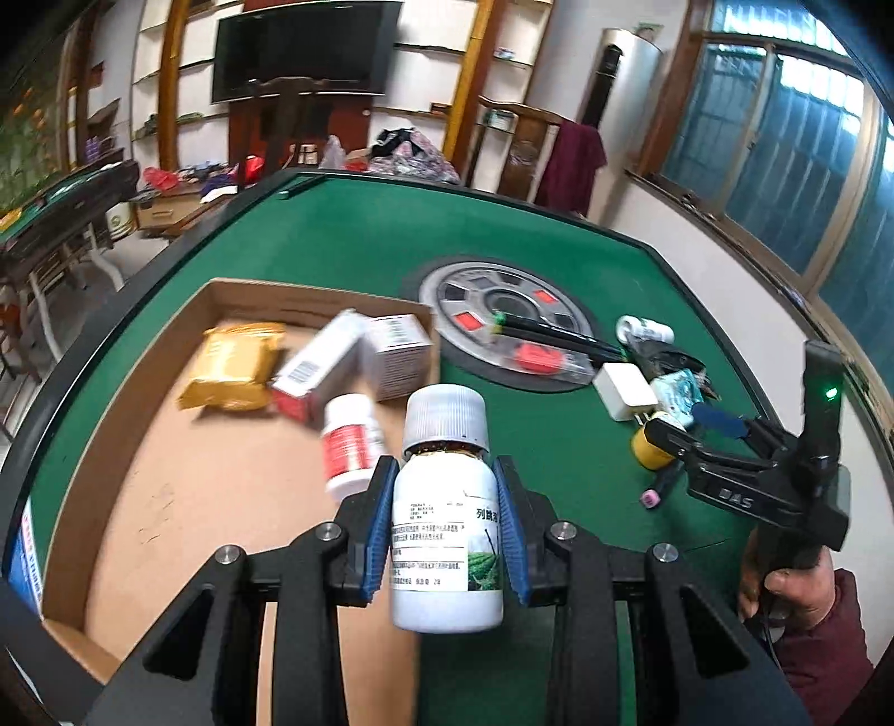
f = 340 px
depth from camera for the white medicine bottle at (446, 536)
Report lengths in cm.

8.8 centimetres.

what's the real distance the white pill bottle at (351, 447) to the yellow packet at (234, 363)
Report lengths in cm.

10.2 centimetres.

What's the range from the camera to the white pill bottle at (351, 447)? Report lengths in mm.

171 millimetres.

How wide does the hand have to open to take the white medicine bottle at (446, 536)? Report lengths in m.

0.033 metres.

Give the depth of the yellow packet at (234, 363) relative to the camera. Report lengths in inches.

7.6 inches.

